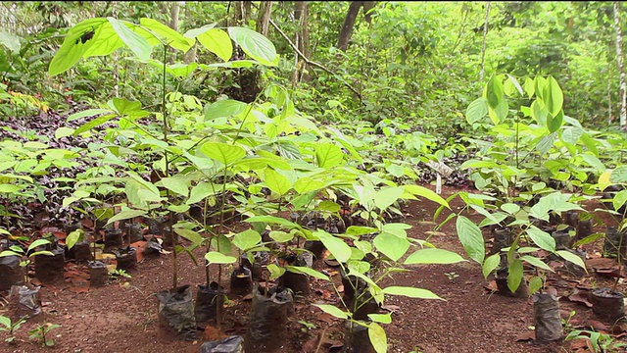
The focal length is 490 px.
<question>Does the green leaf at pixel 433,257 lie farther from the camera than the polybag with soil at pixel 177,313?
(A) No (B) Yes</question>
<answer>A</answer>
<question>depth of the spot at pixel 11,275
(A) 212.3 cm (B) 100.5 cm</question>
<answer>A</answer>
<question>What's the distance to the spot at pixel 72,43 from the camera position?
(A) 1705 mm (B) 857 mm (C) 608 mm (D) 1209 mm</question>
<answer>D</answer>
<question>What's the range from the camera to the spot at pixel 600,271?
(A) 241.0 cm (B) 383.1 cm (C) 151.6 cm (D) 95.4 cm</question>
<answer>A</answer>
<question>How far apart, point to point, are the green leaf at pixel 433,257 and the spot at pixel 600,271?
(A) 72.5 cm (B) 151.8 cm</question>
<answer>B</answer>
